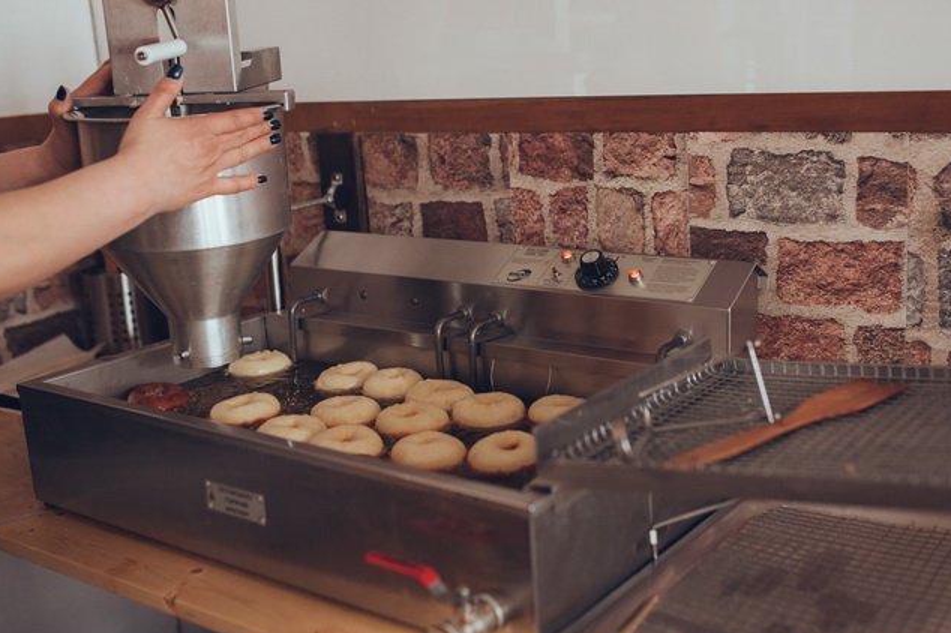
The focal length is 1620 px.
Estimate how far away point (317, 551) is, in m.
1.602
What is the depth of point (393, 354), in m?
2.040
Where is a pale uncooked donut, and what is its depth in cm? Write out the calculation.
Position in the image: (411, 419)
Edges: (374, 422), (447, 416)
Apparent span = √((447 - 374)² + (422 - 416)²) = 73 px
Physical span ≈ 8.3 cm
Distance = focal length · physical span / apparent span = 1620 · 8.3 / 73 = 184.2 cm
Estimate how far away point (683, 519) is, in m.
1.648
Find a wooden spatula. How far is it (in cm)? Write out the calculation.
Position in the image: (795, 419)
Edges: (666, 467), (897, 383)
Apparent span = √((897 - 666)² + (467 - 383)²) = 246 px
Physical span ≈ 23.0 cm
Distance = focal length · physical span / apparent span = 1620 · 23.0 / 246 = 151.5 cm
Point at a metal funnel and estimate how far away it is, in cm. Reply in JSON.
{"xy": [213, 227], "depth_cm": 168.5}
